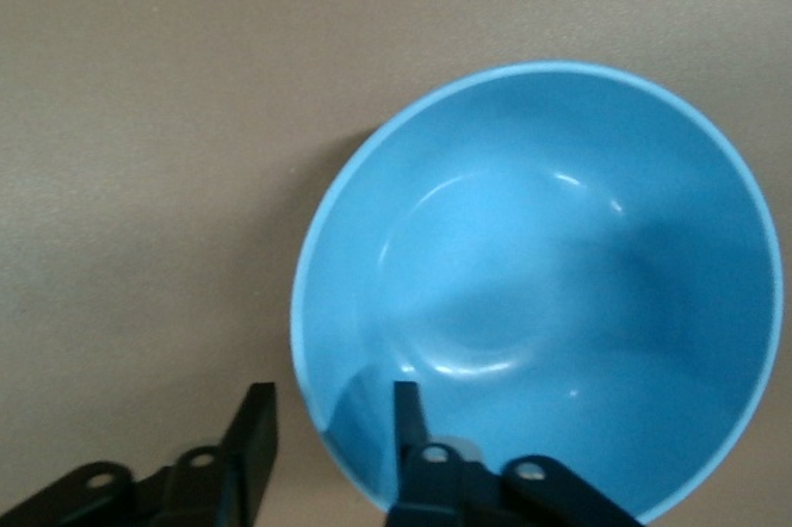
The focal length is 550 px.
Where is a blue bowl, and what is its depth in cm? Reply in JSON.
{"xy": [547, 288], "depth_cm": 19.5}
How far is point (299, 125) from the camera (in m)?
0.19
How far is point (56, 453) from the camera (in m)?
0.19
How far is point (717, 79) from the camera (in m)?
0.20
